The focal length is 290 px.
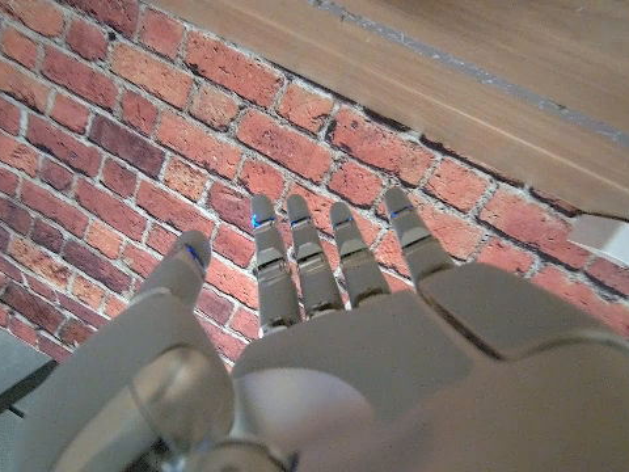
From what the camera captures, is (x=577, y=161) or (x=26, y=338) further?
(x=26, y=338)

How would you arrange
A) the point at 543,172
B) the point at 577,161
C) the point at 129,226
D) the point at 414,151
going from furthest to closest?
the point at 129,226, the point at 414,151, the point at 543,172, the point at 577,161

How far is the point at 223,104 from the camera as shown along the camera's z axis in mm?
524

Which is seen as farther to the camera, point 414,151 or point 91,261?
point 91,261

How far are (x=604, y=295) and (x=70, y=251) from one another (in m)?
1.050

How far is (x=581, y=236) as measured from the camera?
1.611ft

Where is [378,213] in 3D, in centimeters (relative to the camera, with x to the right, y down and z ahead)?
(11.0, -3.7, 54.3)

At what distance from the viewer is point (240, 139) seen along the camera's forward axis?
0.533m

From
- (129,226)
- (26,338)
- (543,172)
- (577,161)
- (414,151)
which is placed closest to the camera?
(577,161)

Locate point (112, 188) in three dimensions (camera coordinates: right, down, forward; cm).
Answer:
(-43.1, -9.4, 57.5)

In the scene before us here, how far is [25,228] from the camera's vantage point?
2.022 ft

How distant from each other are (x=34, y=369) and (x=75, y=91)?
145.8 cm

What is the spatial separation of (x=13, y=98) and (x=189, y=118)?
409 millimetres

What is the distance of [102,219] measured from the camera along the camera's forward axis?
1.940 ft

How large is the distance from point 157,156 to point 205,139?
10.8cm

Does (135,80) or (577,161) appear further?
(135,80)

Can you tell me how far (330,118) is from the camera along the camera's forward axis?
52.0 centimetres

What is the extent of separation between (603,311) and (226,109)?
28.43 inches

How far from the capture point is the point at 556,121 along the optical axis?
0.272m

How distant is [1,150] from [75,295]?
1.114 ft

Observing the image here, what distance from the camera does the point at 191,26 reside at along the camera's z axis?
50.6 centimetres

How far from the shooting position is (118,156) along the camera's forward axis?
1.842 feet

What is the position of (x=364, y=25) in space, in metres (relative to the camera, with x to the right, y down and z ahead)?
(0.040, -0.160, 0.253)
